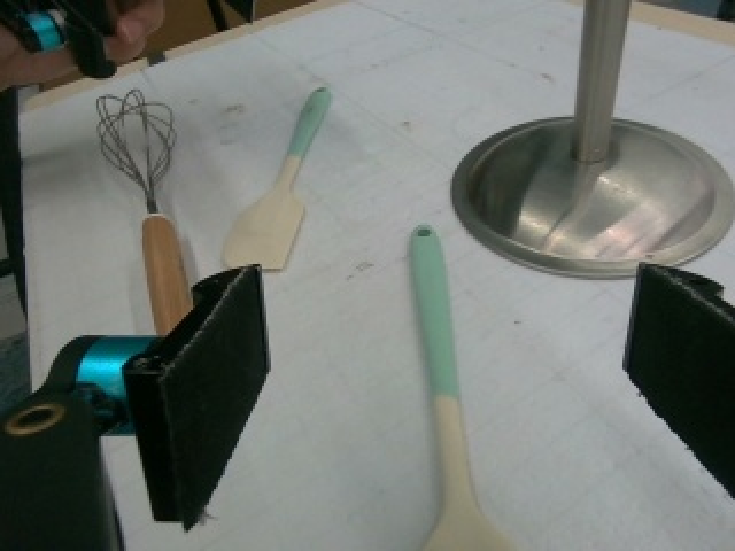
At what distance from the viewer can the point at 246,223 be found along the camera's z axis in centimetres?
30.2

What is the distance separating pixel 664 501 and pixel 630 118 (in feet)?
0.825

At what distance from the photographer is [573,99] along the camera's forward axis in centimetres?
34.5

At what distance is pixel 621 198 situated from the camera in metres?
0.249

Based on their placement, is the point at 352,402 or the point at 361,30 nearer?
the point at 352,402

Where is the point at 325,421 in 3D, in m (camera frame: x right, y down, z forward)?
(-0.017, 0.058, 0.199)

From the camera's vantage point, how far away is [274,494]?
0.181 meters

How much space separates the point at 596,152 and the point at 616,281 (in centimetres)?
7.5

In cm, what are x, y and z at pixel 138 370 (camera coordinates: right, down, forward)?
(-2.9, 1.2, 6.6)

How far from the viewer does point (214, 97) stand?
44.8 centimetres

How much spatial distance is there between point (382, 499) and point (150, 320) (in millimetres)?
154

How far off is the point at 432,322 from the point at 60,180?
323mm

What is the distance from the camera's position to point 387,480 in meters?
0.177

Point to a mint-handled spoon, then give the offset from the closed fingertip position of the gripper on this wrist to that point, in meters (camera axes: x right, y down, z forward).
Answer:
[439, 345], offset (0.015, 0.023, 0.097)

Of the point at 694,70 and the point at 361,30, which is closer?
the point at 694,70

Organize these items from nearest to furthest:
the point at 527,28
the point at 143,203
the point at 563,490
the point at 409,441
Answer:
the point at 563,490, the point at 409,441, the point at 143,203, the point at 527,28

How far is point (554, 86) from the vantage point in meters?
0.363

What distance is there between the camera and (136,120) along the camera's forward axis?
1.447 ft
